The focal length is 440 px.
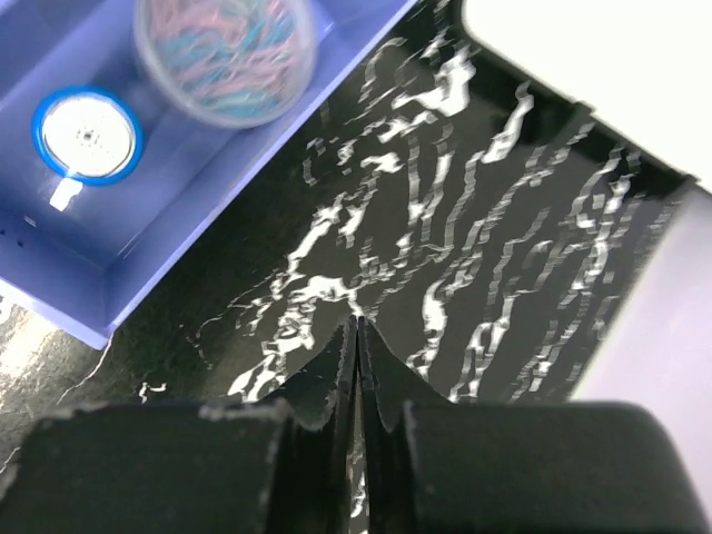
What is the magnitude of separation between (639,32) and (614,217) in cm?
15.2

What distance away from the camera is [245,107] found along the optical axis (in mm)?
160

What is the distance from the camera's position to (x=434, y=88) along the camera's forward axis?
251 mm

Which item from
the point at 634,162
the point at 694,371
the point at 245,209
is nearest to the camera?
the point at 245,209

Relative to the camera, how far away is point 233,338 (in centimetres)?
22.6

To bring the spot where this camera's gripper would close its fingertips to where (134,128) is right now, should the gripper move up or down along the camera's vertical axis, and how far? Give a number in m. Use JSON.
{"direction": "up", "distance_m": 0.062}

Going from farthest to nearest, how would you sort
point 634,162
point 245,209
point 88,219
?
point 634,162
point 245,209
point 88,219

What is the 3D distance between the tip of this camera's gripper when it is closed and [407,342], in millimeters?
137

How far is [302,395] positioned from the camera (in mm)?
84

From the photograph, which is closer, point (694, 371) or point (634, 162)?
point (634, 162)

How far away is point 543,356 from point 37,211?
0.34m

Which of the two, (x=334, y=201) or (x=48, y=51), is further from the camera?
(x=334, y=201)

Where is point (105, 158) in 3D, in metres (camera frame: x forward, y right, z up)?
(0.126, -0.075, 0.033)

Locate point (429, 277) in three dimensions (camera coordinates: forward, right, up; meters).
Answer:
(0.278, 0.044, -0.004)

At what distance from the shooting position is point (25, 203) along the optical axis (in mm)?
170

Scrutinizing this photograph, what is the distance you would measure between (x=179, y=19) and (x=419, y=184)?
0.500 ft

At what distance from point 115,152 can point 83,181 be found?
0.01 meters

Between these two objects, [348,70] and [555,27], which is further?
[555,27]

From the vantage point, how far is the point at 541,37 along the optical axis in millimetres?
232

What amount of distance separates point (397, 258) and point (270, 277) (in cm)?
7.8

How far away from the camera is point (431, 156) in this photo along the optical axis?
260 millimetres

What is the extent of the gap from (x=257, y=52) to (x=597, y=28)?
19.0 cm

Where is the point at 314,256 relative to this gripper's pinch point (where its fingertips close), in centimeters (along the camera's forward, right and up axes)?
(8.9, -2.3, 2.8)

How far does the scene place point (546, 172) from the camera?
1.005 ft

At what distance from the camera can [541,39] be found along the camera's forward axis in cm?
23.3

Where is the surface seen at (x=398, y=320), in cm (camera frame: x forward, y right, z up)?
(27.3, 2.4, -3.1)

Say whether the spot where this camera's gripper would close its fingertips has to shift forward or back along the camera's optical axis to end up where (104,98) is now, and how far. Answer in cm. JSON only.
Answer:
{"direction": "back", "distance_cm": 2.6}
